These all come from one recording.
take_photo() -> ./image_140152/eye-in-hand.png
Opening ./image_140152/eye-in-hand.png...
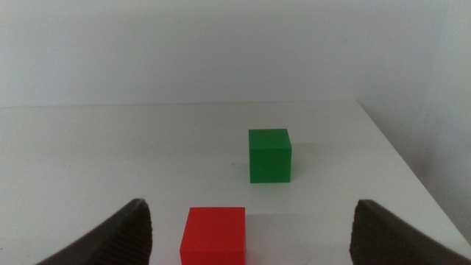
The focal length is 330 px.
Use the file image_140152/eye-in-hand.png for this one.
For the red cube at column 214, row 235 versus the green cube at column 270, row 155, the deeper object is the green cube.
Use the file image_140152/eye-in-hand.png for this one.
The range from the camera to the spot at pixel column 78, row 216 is 0.375 m.
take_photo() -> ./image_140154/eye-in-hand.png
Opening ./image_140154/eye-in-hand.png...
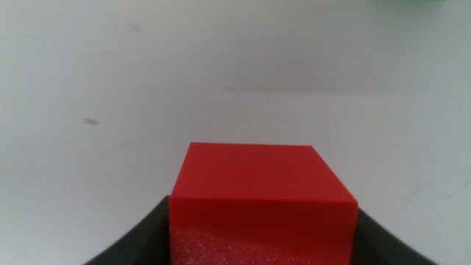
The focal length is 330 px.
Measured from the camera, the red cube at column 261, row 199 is 0.085 m away.
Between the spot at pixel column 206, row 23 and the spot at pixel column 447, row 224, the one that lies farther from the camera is the spot at pixel column 447, row 224.
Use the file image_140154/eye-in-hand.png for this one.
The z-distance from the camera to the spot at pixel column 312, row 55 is 0.200 m.
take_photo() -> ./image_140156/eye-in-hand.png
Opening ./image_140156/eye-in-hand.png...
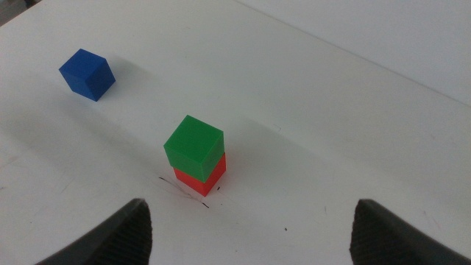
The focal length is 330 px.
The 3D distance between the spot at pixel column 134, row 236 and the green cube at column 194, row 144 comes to 0.282 m.
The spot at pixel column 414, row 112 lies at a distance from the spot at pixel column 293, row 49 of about 0.232 m.
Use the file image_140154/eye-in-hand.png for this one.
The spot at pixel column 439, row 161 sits 0.218 m from the camera.
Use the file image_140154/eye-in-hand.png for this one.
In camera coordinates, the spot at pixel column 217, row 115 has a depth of 0.202 m.
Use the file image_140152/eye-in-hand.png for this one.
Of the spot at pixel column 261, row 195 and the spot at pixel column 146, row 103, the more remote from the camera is the spot at pixel column 146, row 103.
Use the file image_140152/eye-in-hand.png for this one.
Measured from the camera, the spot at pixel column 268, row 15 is 0.589 m away.
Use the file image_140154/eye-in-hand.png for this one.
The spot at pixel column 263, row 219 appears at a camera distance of 0.085 m.
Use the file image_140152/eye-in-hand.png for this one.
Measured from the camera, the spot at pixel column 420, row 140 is 0.687 m away.
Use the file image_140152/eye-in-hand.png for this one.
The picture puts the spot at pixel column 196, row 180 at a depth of 0.429 m.
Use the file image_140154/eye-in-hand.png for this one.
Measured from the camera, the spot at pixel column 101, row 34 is 0.189 m away.
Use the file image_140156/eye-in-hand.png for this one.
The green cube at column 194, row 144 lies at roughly 0.381 m from the camera.
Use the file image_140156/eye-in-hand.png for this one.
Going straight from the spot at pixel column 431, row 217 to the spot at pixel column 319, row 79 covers 0.268 m.
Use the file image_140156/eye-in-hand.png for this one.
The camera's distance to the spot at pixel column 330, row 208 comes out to 0.440 m.
